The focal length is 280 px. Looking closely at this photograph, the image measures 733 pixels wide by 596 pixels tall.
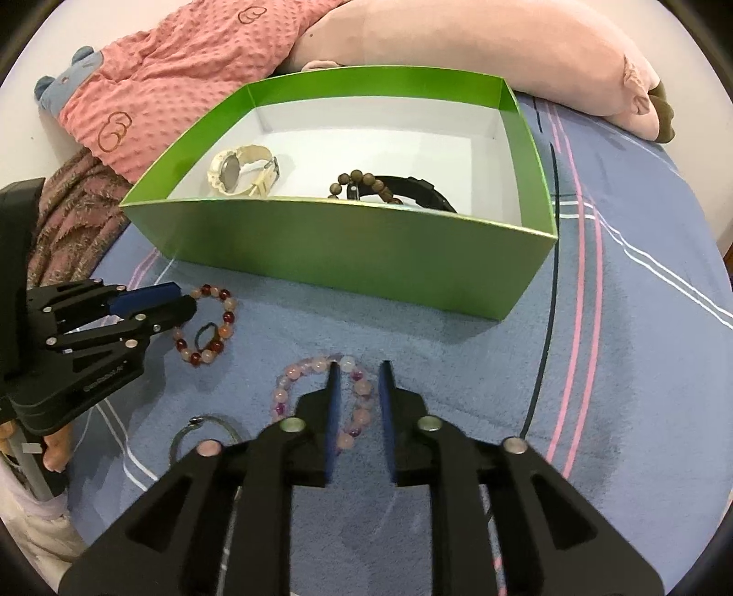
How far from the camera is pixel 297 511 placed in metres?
0.111

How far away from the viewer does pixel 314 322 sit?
6.35 inches

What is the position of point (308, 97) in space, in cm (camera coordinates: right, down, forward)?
(-5.7, -21.3, 23.9)

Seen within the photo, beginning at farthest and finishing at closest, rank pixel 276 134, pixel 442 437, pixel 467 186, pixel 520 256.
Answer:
pixel 276 134 → pixel 467 186 → pixel 520 256 → pixel 442 437

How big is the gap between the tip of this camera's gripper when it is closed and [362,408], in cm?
1.9

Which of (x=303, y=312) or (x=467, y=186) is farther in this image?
(x=467, y=186)

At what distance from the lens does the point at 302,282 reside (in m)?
0.173

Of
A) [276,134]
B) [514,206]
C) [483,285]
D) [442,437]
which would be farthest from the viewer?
[276,134]

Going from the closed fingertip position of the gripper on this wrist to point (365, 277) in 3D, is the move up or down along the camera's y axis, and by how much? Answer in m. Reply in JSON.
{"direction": "up", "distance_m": 0.048}

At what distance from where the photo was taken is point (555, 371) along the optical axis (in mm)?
127

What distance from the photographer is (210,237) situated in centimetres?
15.3

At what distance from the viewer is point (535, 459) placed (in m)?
0.056

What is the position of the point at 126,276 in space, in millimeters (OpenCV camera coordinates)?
(-238, -23, 210)

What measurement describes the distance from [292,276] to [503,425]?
14.7cm

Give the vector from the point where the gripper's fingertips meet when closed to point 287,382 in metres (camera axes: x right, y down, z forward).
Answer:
(-0.042, 0.009, 0.017)

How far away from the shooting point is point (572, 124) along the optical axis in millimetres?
254

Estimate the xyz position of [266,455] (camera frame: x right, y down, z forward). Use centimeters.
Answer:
(-2.4, 3.9, 6.0)

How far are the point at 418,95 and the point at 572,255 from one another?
0.195m

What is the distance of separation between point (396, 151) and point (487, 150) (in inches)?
3.38

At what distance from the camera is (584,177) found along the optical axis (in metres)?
0.197

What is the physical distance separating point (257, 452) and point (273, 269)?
4.93 inches

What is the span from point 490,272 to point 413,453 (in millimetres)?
80

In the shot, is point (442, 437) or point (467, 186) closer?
point (442, 437)

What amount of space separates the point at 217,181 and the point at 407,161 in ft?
0.542

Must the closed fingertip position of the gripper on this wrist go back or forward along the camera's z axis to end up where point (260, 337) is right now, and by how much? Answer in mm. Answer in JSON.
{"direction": "forward", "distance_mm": 32}

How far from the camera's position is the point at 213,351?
158 millimetres

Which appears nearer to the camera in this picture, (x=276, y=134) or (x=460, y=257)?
(x=460, y=257)
